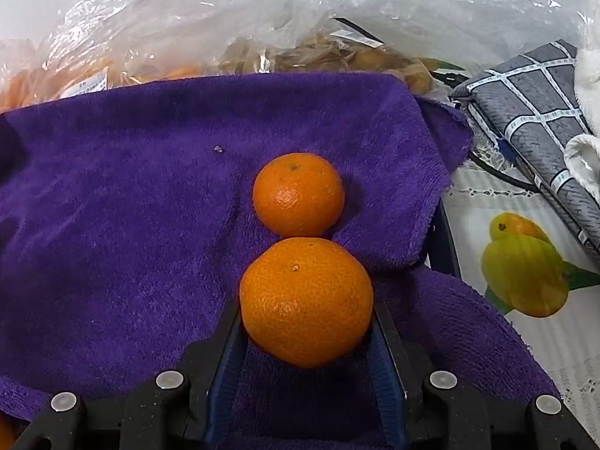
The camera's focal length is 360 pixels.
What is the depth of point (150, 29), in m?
0.24
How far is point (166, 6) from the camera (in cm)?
23.3
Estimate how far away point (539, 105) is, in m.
0.18
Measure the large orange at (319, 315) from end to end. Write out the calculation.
True size ≈ 3.9 cm
Edge pixels: (260, 256), (352, 348)
Size in the image = √((352 − 260)² + (348 − 256)²) = 130 px
